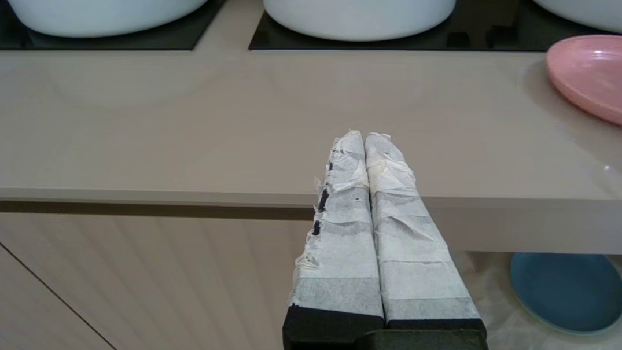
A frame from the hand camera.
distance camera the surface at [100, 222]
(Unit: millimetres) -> 339 millimetres.
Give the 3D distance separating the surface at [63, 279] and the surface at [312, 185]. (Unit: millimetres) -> 291 millimetres.
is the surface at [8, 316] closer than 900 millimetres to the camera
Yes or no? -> Yes.
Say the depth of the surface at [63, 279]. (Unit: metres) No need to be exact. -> 0.40 metres.
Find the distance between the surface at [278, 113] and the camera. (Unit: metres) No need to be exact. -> 0.39 metres.
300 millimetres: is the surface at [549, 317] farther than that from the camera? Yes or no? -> Yes.
